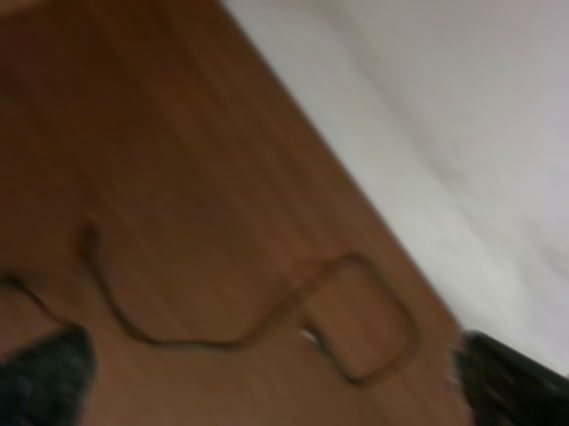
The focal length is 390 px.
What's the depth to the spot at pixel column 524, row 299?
15.7 in
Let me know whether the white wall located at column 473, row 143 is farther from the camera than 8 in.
yes
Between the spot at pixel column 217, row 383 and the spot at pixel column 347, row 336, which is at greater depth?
the spot at pixel column 347, row 336
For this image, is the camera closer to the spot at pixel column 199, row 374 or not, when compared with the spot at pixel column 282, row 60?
yes
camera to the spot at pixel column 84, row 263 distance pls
14.7 in
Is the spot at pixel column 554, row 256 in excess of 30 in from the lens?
no
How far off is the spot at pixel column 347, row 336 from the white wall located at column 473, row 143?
9.8 in
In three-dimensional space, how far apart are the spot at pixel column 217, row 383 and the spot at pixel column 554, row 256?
13.4 in
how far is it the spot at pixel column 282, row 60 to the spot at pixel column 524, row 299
15.1 in
